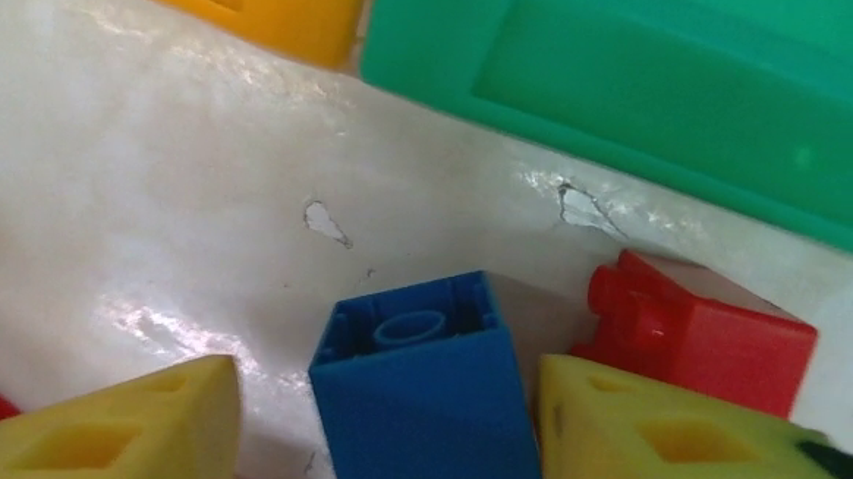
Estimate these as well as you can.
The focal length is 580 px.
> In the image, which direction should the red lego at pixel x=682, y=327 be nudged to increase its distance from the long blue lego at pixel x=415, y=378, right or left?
Right.
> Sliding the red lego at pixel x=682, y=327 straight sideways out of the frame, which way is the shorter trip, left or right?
Right.
